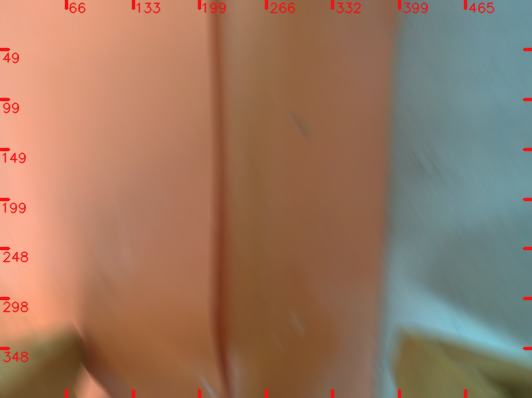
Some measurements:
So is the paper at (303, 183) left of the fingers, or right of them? Right
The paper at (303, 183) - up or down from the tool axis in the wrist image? Up
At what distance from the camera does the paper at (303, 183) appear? 72 mm
